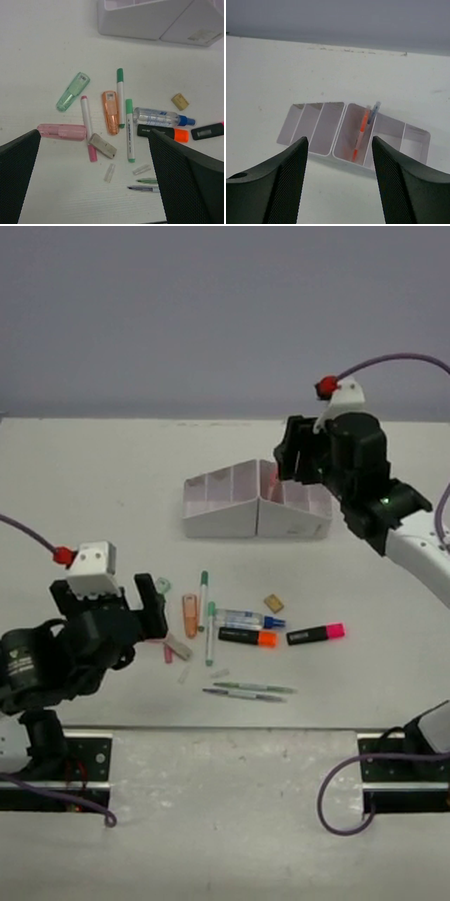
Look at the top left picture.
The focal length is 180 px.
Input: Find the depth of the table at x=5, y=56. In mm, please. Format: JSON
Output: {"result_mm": 327}
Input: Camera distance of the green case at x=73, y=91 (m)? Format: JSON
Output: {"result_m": 0.333}
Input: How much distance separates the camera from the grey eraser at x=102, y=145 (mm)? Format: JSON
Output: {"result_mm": 318}
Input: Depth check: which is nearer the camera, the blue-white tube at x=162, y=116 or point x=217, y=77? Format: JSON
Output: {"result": "blue-white tube at x=162, y=116"}
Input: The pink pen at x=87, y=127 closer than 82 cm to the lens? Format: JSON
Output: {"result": true}
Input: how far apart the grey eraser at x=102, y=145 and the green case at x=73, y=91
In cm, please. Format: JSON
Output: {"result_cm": 11.1}
